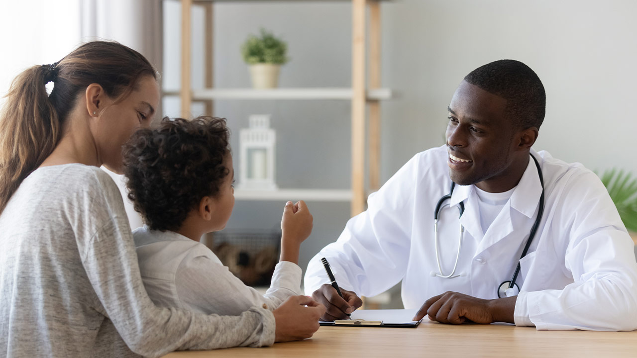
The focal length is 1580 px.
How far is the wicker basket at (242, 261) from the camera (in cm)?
462.1
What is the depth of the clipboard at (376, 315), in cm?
338.9
